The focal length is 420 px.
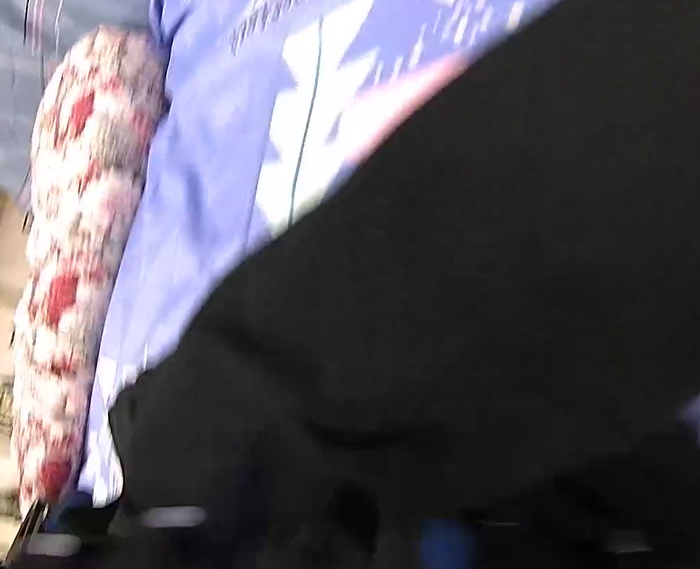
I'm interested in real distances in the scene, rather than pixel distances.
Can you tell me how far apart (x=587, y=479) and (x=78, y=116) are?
67.2 centimetres

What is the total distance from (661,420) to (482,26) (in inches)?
6.07

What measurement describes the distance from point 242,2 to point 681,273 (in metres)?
0.422

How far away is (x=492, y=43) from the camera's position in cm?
13.7

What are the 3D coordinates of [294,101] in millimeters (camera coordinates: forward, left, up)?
(244, 33, 113)

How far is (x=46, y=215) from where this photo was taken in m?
0.522

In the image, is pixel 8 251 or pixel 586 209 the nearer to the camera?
pixel 586 209

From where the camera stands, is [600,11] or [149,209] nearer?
[600,11]

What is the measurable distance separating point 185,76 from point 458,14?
38.4 centimetres

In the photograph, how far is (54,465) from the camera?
47.2cm

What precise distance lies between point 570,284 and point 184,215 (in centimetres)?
33.1

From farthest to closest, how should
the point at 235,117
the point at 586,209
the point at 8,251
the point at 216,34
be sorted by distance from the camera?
the point at 8,251, the point at 216,34, the point at 235,117, the point at 586,209

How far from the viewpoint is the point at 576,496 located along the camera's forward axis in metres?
0.082

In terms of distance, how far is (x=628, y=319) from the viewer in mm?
86

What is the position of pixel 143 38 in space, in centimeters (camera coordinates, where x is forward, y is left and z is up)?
(50.7, 30.2, 38.0)

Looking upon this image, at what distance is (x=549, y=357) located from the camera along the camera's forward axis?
0.323 feet

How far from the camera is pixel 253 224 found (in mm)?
247

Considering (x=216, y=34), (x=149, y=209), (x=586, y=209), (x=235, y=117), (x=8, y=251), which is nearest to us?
(x=586, y=209)

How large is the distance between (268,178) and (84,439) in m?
0.511

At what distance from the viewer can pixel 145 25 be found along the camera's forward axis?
1.666ft

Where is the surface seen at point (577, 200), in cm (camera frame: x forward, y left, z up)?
(10.1, -6.0, 2.4)

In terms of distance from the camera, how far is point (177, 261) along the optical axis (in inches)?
13.52

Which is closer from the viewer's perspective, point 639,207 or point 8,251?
point 639,207
